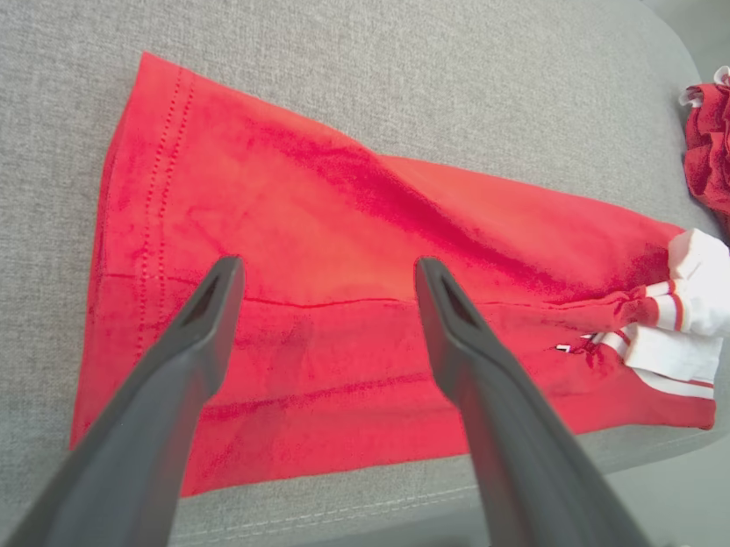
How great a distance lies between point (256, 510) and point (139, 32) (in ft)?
0.647

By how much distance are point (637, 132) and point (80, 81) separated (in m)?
0.402

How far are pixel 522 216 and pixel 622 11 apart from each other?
0.319 m

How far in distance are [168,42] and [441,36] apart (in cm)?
15.6

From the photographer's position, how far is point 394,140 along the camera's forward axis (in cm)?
20.9

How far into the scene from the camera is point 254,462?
0.171 m

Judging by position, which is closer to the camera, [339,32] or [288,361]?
[288,361]

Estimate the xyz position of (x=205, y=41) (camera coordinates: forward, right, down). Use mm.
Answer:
(160, -63, -93)

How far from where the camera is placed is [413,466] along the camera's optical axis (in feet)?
0.762

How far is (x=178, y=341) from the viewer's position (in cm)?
7.9

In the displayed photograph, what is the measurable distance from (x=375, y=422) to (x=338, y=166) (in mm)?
115

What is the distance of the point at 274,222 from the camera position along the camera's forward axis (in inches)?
6.63

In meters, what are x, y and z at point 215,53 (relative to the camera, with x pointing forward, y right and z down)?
(0.161, -0.060, -0.088)

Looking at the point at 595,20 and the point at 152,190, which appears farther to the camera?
the point at 595,20

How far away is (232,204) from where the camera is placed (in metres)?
0.158

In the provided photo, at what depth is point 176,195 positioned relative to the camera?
14.5 cm

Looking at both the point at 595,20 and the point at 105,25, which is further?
the point at 595,20

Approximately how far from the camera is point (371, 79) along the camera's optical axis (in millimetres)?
206

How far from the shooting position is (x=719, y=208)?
1.304 feet

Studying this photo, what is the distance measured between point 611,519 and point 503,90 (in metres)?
0.258

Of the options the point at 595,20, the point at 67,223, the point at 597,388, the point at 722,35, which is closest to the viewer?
the point at 67,223

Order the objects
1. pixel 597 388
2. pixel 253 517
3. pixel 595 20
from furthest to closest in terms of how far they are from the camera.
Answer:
pixel 595 20 → pixel 597 388 → pixel 253 517

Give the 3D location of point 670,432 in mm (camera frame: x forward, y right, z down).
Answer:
(357, 233, 122)
